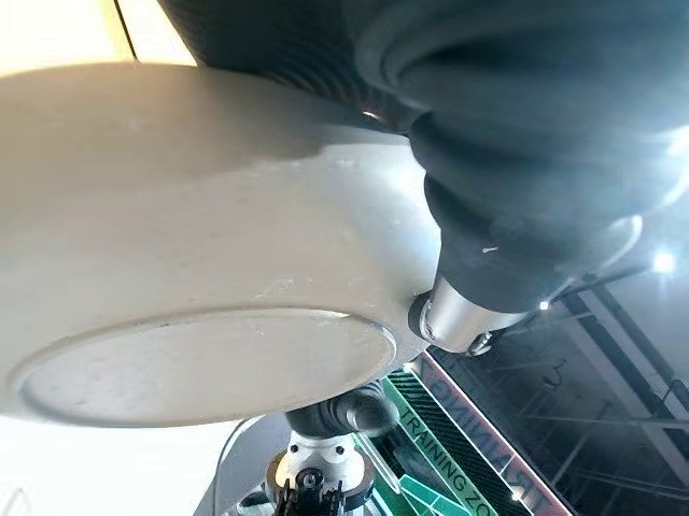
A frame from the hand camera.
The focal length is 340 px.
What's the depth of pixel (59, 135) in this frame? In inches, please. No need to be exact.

approximately 3in

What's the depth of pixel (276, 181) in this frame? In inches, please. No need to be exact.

approximately 4in

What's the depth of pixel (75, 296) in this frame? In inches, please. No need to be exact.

approximately 4in

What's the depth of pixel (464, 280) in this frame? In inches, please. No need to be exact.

approximately 4in

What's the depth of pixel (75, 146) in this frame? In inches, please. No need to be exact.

approximately 3in

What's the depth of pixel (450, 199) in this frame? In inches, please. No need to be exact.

approximately 3in

